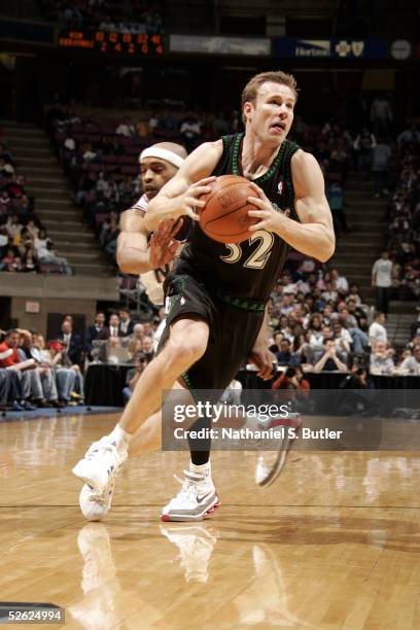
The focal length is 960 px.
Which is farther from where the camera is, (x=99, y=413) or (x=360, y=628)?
(x=99, y=413)

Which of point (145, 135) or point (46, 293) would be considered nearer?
point (46, 293)

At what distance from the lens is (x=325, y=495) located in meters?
5.50

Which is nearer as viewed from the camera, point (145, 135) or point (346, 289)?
point (346, 289)

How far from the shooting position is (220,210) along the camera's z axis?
3955mm

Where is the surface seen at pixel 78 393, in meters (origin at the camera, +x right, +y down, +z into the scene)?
(-2.05, 1.23, 14.99)

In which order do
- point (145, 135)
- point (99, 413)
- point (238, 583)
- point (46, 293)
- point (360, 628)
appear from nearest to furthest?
point (360, 628), point (238, 583), point (99, 413), point (46, 293), point (145, 135)

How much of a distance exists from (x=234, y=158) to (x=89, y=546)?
190 cm

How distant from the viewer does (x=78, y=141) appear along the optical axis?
80.2 ft

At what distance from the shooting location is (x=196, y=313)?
4.28m

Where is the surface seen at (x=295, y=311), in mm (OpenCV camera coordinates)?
(1496, -63, 16703)

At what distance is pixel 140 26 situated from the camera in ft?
81.6

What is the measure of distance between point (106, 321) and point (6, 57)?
11964 mm

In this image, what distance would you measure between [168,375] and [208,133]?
70.6ft

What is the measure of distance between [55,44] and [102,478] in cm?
2215

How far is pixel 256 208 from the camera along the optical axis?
13.1 ft

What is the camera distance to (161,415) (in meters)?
4.55

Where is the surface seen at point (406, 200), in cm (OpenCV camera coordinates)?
(457, -268, 2239)

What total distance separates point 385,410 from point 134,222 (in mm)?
9997

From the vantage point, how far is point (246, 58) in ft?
84.4

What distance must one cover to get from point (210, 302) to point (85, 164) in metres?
19.6

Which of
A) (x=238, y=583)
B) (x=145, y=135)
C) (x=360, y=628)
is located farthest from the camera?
(x=145, y=135)

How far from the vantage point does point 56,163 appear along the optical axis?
24.5 metres
